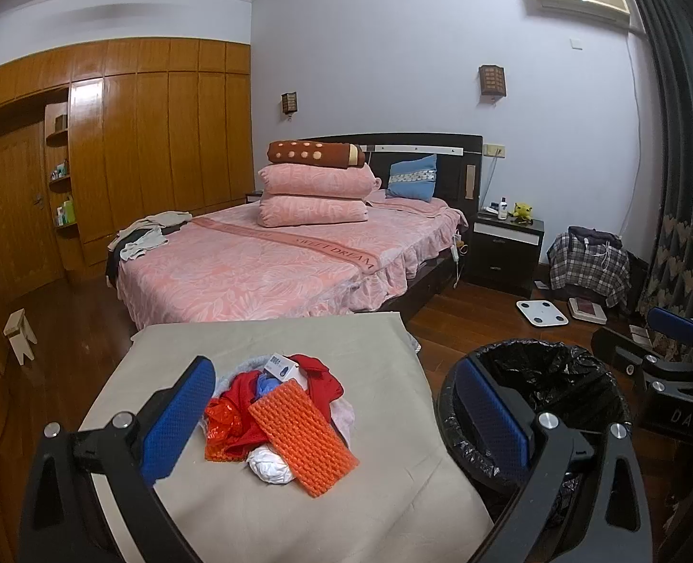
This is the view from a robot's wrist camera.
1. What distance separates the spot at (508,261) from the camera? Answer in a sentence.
The range from the camera to the spot at (508,261) is 1.72 m.
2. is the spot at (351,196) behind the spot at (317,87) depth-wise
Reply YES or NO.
NO
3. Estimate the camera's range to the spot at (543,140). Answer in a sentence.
From the lens, the spot at (543,140) is about 1.59 m away.
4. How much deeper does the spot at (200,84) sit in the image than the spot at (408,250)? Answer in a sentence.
Relative to the spot at (408,250), the spot at (200,84) is further back by 1.19 m.
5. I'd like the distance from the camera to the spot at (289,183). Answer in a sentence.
Along the camera's viewing axis, the spot at (289,183) is 1.48 m out.
